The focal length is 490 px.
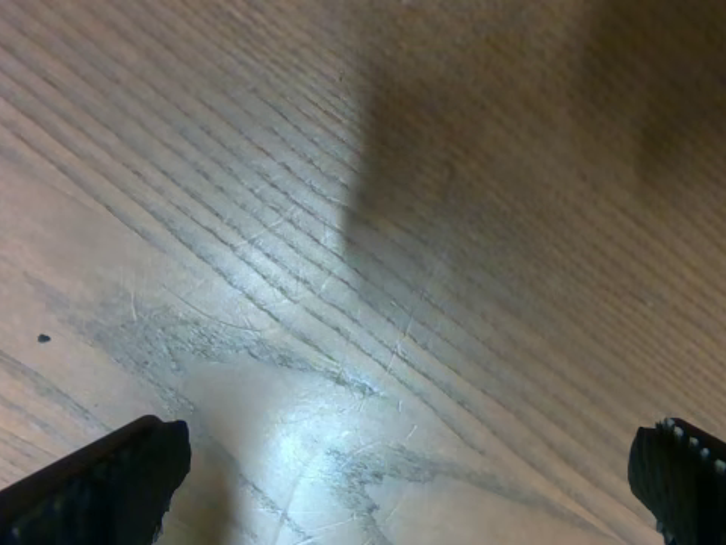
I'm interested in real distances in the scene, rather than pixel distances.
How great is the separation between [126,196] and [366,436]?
0.117m

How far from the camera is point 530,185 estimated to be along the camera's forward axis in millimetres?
149

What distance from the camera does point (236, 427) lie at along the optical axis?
0.188m

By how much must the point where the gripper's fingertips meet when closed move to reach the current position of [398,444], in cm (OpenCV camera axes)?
(0.5, 3.0, 8.7)

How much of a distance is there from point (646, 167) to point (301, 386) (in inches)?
5.36

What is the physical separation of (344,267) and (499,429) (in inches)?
3.22

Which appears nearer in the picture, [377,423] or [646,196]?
[646,196]

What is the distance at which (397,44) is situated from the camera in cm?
14.2

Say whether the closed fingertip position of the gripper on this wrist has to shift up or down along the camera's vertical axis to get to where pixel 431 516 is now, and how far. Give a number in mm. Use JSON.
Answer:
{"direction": "down", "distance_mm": 62}

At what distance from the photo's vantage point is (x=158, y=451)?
0.096 meters

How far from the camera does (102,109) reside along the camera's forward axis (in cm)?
15.9

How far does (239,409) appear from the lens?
0.608 feet

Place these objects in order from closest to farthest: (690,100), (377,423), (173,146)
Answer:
(690,100) → (173,146) → (377,423)

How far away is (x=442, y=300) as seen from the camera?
163 mm

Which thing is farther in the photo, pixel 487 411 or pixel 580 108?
pixel 487 411

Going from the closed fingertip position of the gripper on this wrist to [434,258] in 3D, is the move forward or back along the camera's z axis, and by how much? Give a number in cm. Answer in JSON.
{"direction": "forward", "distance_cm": 6.5}

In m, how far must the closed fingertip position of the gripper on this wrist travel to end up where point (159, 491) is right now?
0.048

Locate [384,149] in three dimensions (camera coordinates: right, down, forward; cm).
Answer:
(0.7, -3.8, 15.1)

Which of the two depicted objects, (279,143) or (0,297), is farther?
(0,297)

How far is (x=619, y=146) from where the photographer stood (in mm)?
142

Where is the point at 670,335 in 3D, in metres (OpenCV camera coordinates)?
(0.104, 0.021, 0.156)

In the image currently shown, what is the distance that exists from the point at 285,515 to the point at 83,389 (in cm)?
9.0

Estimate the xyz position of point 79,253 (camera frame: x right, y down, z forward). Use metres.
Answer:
(-0.095, -0.006, 0.175)

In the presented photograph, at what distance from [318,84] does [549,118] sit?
0.230 ft

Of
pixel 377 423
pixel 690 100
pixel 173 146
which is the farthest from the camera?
pixel 377 423

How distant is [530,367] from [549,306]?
23mm

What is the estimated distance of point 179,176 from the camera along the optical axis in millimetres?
162
